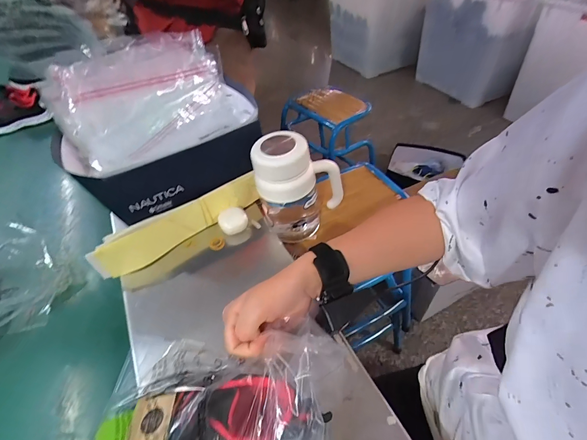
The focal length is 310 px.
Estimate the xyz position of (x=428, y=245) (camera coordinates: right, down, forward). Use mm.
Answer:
(162, 31, 370)

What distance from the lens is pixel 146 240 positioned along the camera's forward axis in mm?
475

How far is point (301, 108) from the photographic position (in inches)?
46.09

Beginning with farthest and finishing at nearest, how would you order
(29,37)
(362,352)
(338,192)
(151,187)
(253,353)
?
(362,352) > (29,37) > (338,192) > (151,187) > (253,353)

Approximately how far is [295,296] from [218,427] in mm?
136

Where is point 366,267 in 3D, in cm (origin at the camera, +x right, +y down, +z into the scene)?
(9.0, 5.8, 37.8)

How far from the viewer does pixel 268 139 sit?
477 millimetres

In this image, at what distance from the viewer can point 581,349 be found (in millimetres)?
221

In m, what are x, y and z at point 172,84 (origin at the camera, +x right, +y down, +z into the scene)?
(-0.239, -0.267, 0.609)

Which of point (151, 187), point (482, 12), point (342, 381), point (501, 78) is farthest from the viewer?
point (501, 78)

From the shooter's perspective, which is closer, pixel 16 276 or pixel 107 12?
pixel 16 276

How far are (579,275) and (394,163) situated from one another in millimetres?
1411

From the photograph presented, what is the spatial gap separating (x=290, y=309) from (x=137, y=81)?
1.706 ft

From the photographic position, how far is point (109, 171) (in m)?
0.559

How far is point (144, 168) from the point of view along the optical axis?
17.13 inches

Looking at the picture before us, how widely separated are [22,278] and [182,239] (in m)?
0.259

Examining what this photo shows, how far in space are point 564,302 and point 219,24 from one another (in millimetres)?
793

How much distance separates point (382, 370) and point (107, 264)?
0.882 m

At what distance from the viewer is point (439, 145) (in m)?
1.772

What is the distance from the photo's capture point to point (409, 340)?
1050 millimetres

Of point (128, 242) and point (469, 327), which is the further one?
point (469, 327)

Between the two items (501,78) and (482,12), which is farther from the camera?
(501,78)

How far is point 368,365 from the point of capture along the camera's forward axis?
1.004 meters
